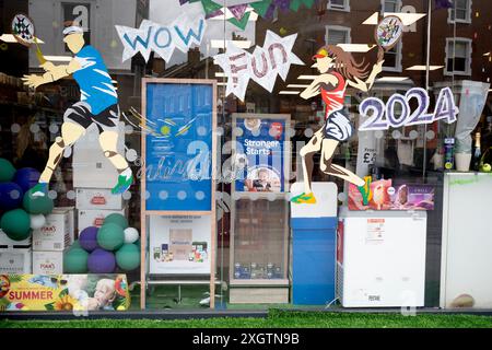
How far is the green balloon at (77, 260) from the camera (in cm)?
458.6
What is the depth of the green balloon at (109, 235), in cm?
458.6
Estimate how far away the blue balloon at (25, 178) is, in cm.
455.9
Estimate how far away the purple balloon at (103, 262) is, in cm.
455.1
